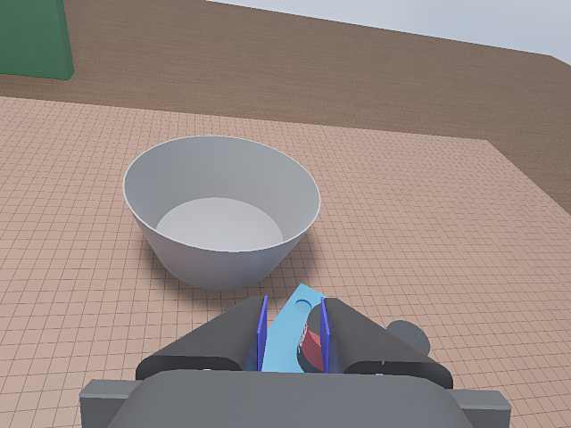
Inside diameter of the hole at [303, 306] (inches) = 0.6
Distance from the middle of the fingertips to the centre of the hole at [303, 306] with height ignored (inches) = 5.3
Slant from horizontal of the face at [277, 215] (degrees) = 69
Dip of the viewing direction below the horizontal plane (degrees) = 38
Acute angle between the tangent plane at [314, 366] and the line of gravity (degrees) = 0
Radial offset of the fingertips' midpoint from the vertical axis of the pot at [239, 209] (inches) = 8.5
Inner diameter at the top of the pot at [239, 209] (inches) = 6.9
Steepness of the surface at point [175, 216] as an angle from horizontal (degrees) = 0
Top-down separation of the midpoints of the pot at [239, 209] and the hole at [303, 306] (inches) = 4.6
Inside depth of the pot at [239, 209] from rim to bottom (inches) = 2.6
